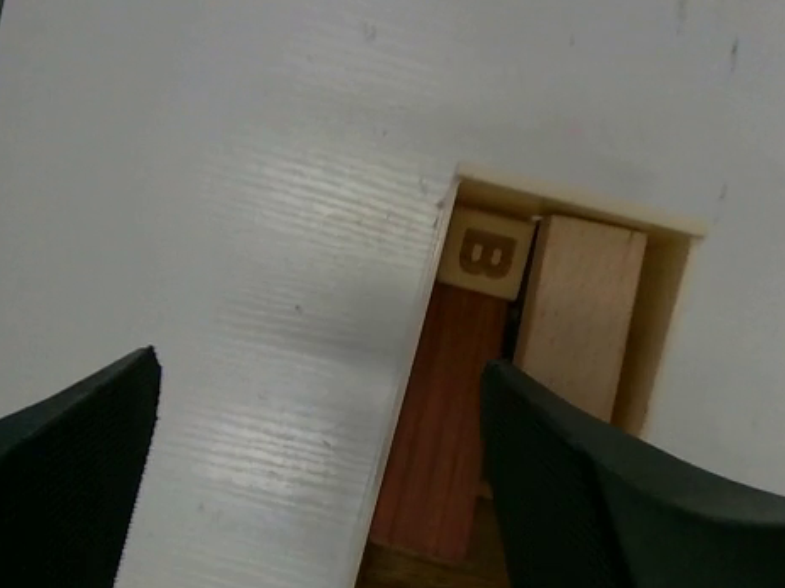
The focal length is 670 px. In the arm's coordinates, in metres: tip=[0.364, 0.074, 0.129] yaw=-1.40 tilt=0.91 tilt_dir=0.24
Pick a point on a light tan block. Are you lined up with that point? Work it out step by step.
Light tan block: pixel (485, 253)
Spot straight below the gripper: (355, 333)
Offset right in the image ~ 0.047 m
Offset up in the image ~ 0.029 m
Image right, in the arm's axes = (cos(yaw), sin(yaw)) = (cos(-1.40), sin(-1.40)) = (0.170, -0.985)
Image up, in the arm's axes = (-sin(yaw), cos(yaw)) = (0.985, 0.170)
Move = offset right * image right + offset up * image up = 0.047 * (0.170, -0.985) + 0.029 * (0.985, 0.170) = (0.037, -0.041) m
New position = tip + move = (0.364, 0.074) + (0.037, -0.041) = (0.401, 0.033) m
Distance to move = sqrt(0.037**2 + (-0.041)**2) = 0.055 m
Lined up (within 0.02 m)? 0.055 >= 0.02, so no
